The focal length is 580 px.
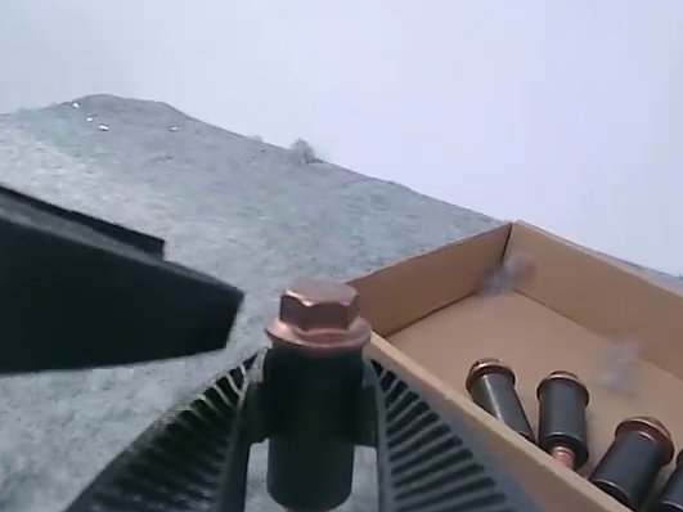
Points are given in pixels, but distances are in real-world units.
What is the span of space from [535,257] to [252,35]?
0.360 meters

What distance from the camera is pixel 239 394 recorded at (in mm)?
110

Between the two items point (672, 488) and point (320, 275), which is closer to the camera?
point (672, 488)

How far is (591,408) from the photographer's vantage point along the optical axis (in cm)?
25.6

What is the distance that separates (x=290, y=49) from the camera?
1.714ft

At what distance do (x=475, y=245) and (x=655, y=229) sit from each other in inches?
6.34

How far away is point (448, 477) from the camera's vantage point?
0.288 feet

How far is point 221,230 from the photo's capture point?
387mm

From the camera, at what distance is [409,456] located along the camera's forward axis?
0.305ft

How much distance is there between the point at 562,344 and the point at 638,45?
0.204 meters

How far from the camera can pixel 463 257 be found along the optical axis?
1.022ft

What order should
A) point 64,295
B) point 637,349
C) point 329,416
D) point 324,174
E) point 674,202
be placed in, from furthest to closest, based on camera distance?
point 324,174 > point 674,202 > point 637,349 > point 329,416 > point 64,295

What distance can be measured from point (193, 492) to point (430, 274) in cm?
22.4

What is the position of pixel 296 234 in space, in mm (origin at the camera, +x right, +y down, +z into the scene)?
(-30, -14, 391)

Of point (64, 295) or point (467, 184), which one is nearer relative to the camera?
point (64, 295)

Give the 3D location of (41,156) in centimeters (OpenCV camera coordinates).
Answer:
(-24.5, -8.2, 48.0)

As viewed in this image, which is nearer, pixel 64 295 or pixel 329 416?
pixel 64 295

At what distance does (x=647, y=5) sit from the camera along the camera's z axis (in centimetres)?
35.3

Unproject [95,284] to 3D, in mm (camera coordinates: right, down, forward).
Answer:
(-37, 4, 89)

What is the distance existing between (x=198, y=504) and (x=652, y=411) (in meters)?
0.240

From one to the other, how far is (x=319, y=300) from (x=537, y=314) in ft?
0.780

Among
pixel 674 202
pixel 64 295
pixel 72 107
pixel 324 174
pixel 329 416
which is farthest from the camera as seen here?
pixel 72 107

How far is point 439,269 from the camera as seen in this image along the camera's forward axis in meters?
0.301
